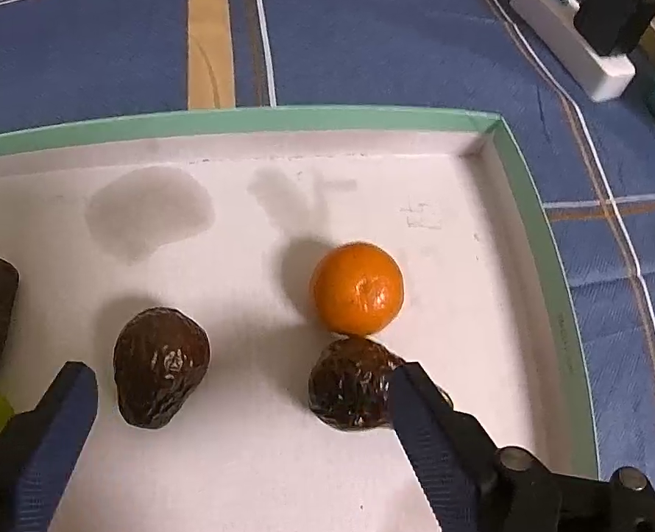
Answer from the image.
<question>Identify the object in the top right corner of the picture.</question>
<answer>It is a white power strip with something black plugged into it.</answer>
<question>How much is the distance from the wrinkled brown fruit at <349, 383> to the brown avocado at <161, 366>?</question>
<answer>62 millimeters</answer>
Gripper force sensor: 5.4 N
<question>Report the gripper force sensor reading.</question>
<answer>The gripper force sensor reads 5.4 N.</answer>
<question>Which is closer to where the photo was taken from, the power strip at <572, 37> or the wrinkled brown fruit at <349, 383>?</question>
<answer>the wrinkled brown fruit</answer>
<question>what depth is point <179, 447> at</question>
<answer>153 millimeters</answer>
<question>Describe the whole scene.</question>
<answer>A shallow white tray with a green rim sits on a blue cloth with white and tan stripes. Inside it are a round orange fruit and wrinkled dark brown objects that look like fruit, with another dark item partly visible at the left edge. Two dark gripper fingers reach in from the bottom, and the right one overlaps one of the brown objects.</answer>
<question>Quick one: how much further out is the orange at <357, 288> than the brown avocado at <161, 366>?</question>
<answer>23 millimeters</answer>
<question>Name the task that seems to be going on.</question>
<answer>Picking up or sorting fruit</answer>
